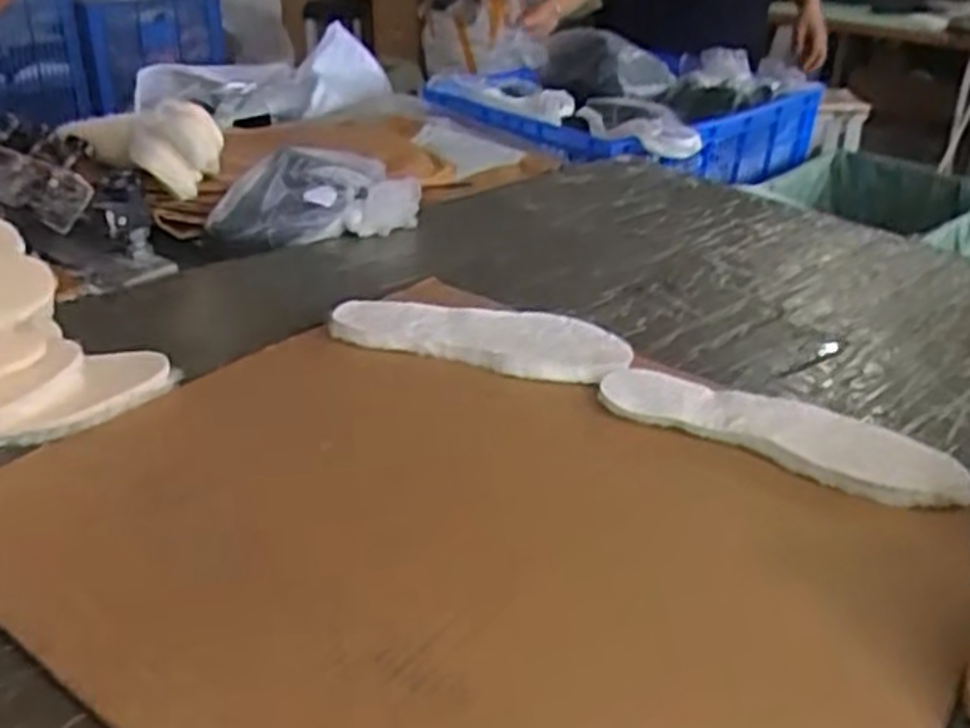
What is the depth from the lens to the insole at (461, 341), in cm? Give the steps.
Edge pixels: (327, 322), (633, 357)
Actual size across the line of sight ≈ 28.8 cm
Size in the image = √((633 - 327)² + (357 - 322)²) = 308 px
Focal length ≈ 920 px
Distance = focal length · actual size / size in the image = 920 · 28.8 / 308 = 86.0 cm
